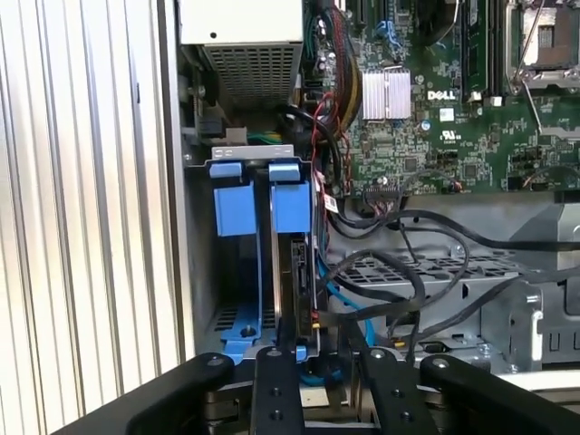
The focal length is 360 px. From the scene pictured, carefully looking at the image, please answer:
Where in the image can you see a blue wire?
[369,330]

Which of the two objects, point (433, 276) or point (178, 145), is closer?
point (178, 145)

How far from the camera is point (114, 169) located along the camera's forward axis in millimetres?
337

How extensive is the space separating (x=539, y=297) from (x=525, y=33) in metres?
0.264

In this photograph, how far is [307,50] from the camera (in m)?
0.298

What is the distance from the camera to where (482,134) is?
1.111 ft

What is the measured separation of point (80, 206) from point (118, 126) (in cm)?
8.3

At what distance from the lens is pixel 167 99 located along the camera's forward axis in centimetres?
17.7

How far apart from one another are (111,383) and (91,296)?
0.289 feet

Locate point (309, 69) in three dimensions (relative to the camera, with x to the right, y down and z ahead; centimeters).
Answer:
(1.8, -13.7, 32.0)

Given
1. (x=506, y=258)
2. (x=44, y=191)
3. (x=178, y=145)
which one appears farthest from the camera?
(x=44, y=191)

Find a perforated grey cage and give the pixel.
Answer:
(425, 272)

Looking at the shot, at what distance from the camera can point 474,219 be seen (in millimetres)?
357

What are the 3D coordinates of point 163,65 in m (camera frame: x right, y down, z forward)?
(-0.062, -0.077, 0.176)

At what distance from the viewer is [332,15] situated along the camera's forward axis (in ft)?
0.835

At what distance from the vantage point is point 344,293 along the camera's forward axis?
24.9 cm

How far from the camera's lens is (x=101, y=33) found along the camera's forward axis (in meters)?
0.327

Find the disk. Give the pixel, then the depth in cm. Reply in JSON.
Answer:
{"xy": [300, 283], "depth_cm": 20.3}

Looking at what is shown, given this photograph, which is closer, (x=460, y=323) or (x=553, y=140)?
(x=460, y=323)

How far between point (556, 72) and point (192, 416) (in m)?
0.411
